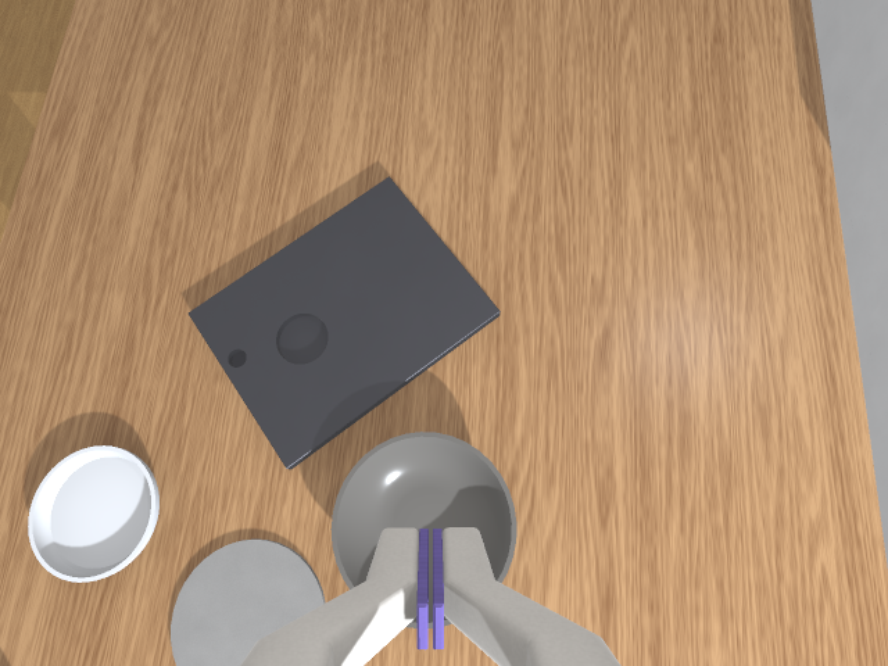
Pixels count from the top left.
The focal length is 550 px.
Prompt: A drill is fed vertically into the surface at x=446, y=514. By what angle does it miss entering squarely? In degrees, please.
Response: 0 degrees.

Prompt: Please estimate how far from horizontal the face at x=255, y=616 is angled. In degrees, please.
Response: 0 degrees.

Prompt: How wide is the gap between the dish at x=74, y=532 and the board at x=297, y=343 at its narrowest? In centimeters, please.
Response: 7.5 cm.

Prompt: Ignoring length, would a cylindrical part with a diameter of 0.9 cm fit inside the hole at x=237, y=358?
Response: Yep.

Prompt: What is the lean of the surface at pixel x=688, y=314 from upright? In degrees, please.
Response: 90 degrees.

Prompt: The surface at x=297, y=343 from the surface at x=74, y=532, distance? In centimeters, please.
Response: 19.2 cm.

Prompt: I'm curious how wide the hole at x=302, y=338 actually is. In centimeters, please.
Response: 3.7 cm.

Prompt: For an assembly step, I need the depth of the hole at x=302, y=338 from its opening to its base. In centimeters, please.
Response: 0.7 cm.

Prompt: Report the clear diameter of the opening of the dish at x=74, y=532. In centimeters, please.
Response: 8.0 cm.

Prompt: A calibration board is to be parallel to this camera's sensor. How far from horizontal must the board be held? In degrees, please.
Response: 16 degrees.

